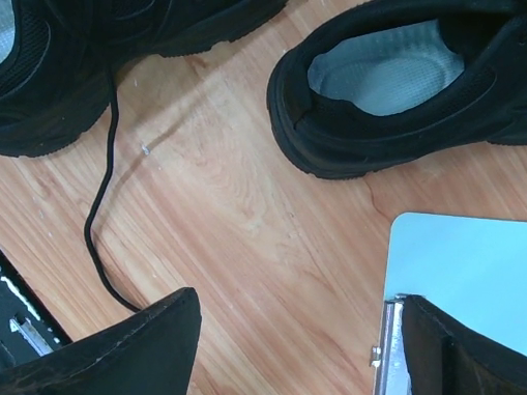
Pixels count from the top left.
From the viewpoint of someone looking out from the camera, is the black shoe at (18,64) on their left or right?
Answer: Left
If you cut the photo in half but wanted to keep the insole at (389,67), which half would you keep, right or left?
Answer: Right
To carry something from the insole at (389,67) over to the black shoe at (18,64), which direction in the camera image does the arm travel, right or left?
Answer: Left
